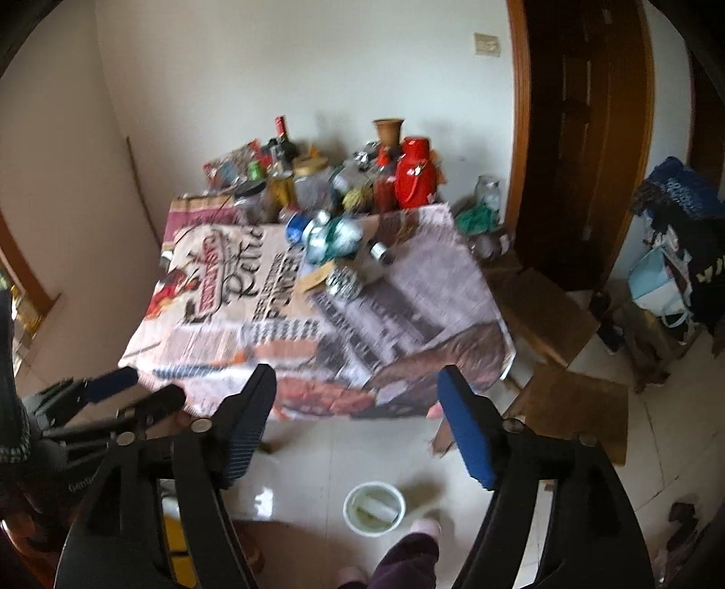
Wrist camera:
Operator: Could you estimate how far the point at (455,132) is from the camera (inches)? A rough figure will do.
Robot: 32 inches
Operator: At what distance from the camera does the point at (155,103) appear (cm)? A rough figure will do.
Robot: 66 centimeters
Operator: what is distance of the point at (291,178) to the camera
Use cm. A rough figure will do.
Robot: 72 centimeters
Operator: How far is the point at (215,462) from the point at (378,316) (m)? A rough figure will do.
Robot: 0.40 meters
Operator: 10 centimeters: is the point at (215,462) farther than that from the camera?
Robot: nope
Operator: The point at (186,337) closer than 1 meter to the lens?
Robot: yep
